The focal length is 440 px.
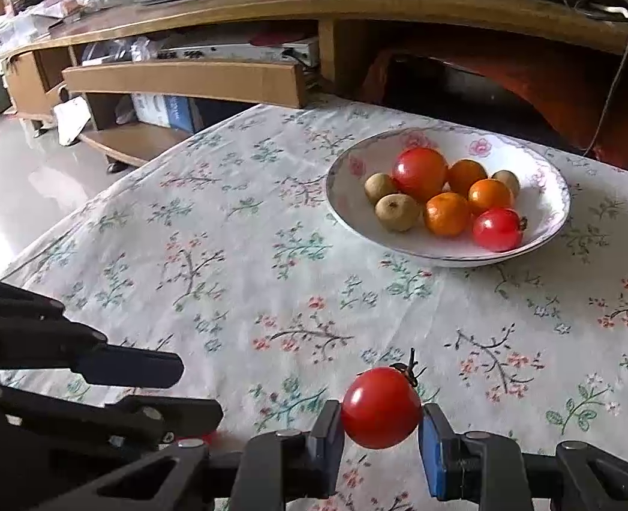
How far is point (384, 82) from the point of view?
0.534 meters

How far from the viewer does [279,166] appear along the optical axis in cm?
41.9

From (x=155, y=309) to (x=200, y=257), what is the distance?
55mm

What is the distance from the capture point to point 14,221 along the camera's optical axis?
51.58 inches

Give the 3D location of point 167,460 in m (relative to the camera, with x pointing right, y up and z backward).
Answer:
(-0.031, -0.040, -0.081)

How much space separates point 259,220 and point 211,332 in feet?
0.366

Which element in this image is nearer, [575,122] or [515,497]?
[515,497]

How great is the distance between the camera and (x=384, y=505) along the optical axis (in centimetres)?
18.2

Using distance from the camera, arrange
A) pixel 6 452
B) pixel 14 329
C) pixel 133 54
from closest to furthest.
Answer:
pixel 6 452
pixel 14 329
pixel 133 54

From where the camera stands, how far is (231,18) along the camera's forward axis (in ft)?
1.629

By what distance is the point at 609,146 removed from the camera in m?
0.440

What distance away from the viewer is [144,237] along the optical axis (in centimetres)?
35.8

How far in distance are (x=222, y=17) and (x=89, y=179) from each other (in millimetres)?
997

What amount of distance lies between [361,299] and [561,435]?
147mm

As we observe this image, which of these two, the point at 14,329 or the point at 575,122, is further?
the point at 575,122

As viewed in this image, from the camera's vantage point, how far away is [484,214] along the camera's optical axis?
0.281m

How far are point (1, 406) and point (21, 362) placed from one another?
4.8cm

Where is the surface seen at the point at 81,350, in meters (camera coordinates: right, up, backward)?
(-0.099, -0.036, -0.167)

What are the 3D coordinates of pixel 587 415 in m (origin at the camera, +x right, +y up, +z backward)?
(0.143, -0.082, -0.192)

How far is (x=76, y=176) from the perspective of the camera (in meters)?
1.373

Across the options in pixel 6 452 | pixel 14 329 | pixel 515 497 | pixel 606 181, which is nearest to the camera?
pixel 515 497

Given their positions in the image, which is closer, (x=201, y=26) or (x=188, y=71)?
(x=188, y=71)

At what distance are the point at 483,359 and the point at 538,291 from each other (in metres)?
0.069
